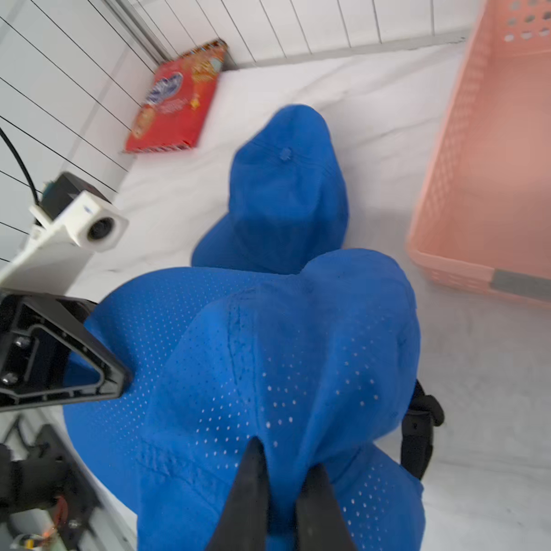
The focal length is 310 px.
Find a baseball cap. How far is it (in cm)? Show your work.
Pixel: (284, 222)
Opposite edges: (229, 177), (346, 227)
Size in the image = √((346 - 229)² + (227 - 177)²) = 127 px
Actual size ≈ 15.1 cm
Distance from the camera = focal length × actual size / size in the image = 310 × 15.1 / 127 = 36.9 cm
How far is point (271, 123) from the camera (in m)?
0.377
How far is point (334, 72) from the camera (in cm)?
48.8
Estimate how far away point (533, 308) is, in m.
0.271
